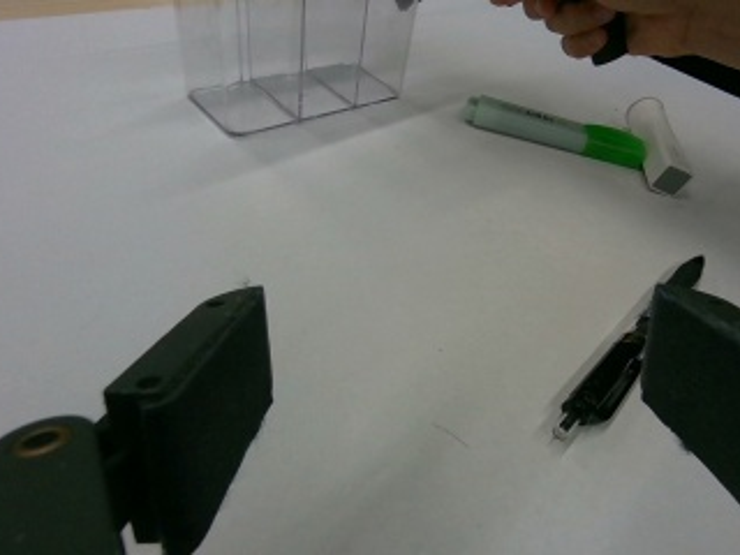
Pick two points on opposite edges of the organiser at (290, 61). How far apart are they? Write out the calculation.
Physical size ≈ 13.2 cm
Opposite edges: (186, 68), (403, 68)
Size in pixels = 403 - 186 = 217 px
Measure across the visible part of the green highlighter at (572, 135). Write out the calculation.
Physical size ≈ 12.1 cm
Opposite edges: (466, 108), (646, 154)
Size in pixels = √((646 - 466)² + (154 - 108)²) = 186 px
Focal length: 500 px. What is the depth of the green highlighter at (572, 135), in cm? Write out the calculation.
Distance from the camera = focal length × physical size / size in pixels = 500 × 12.1 / 186 = 32.5 cm
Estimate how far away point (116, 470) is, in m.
0.059
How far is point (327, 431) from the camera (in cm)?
16.4
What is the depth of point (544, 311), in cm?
22.4
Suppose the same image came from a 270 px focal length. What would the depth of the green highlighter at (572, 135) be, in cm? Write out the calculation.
Distance from the camera = focal length × physical size / size in pixels = 270 × 12.1 / 186 = 17.6 cm
